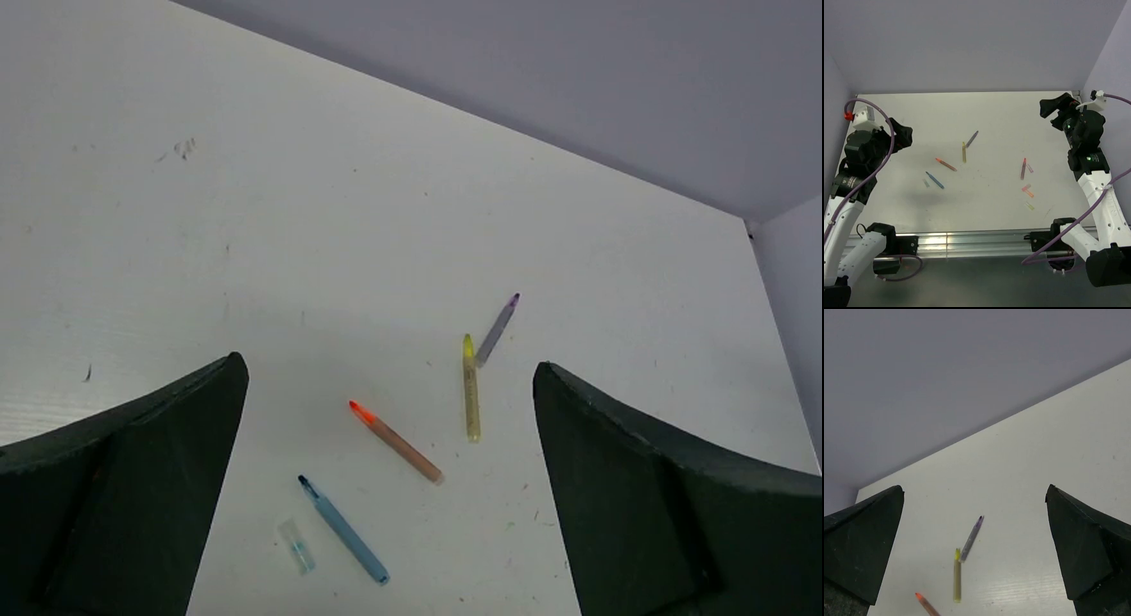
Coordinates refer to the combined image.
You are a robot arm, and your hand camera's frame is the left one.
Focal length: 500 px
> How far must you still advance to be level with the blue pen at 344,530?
3.4 cm
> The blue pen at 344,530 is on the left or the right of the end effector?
Left
